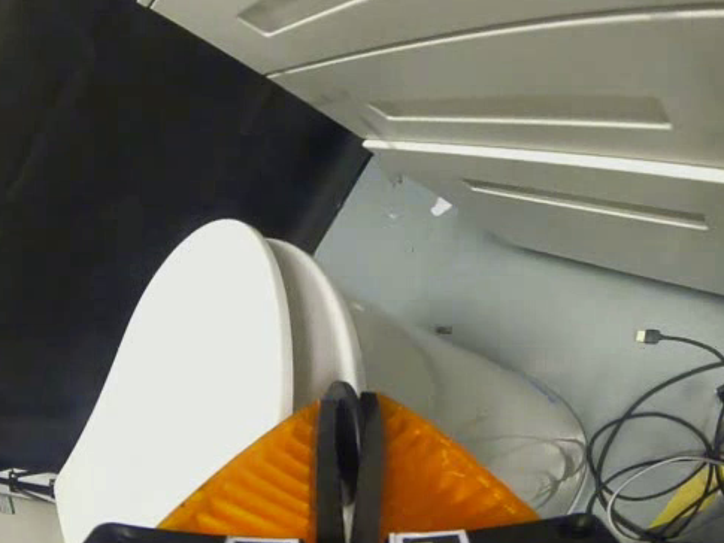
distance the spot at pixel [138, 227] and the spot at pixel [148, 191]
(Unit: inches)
3.7

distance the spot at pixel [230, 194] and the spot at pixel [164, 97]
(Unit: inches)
11.6

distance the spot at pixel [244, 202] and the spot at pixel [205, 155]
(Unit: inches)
6.5

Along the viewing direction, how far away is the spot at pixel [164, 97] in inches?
33.5

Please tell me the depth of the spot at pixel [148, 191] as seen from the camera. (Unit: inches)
36.9

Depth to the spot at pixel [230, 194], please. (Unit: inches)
41.5

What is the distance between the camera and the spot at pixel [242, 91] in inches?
36.8

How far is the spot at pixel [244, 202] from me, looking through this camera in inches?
42.8

